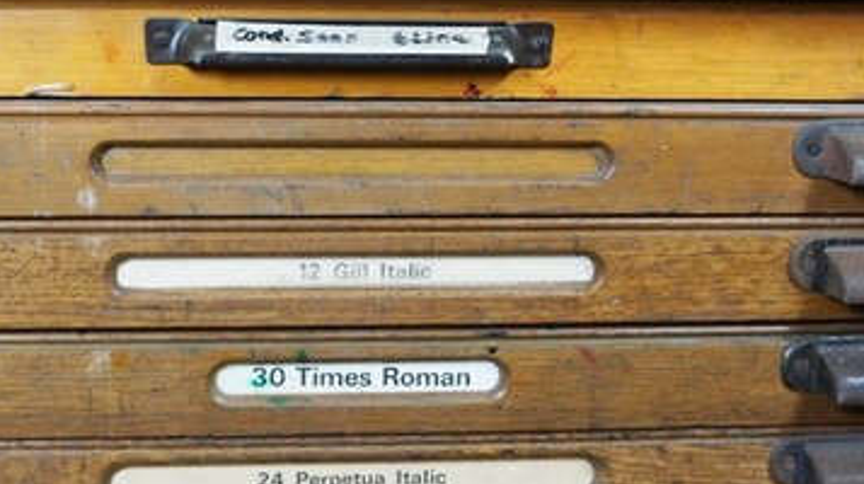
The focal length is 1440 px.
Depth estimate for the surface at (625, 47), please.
46.1 cm.
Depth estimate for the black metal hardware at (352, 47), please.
44.9 cm.
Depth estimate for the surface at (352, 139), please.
45.6 cm.
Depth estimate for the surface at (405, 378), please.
47.3 cm.
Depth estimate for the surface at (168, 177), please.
45.6 cm.
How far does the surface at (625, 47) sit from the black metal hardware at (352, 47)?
8.9 cm.
